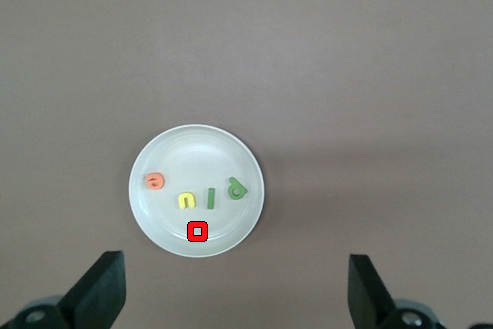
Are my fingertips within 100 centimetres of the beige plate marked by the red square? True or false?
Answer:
True
